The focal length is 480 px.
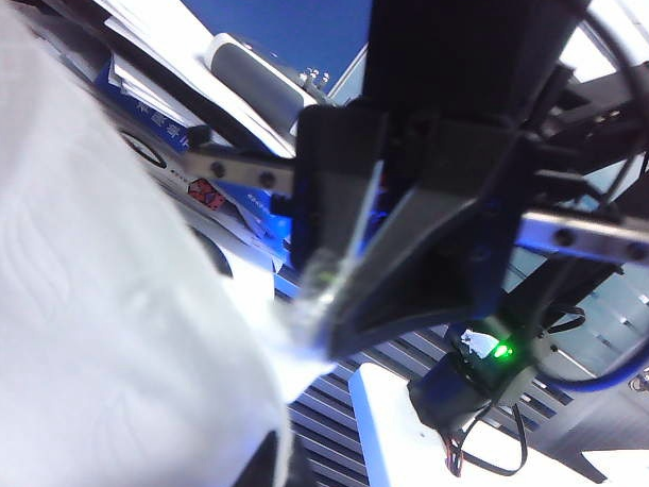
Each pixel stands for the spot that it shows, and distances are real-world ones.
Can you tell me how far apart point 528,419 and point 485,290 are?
112.9 cm

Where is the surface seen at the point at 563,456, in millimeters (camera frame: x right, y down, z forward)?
(600, 535, 1207)

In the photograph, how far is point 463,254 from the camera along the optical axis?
0.505 feet

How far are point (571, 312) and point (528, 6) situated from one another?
0.342 m

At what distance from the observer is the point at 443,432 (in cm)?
46.5

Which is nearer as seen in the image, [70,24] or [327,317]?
[327,317]

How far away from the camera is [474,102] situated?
15.4 centimetres

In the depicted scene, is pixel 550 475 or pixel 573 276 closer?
pixel 573 276

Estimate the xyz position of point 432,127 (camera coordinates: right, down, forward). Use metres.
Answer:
(0.035, -0.037, 0.154)

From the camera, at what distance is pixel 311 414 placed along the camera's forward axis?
3.392 ft

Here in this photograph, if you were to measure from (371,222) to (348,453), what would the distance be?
42.60 inches

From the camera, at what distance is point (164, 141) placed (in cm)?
46.1

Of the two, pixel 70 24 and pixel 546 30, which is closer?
pixel 546 30

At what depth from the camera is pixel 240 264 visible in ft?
1.566

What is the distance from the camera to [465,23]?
0.145 m

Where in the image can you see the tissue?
[108, 340]

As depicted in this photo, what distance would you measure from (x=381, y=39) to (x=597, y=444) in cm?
137.4

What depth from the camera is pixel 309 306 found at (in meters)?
0.108
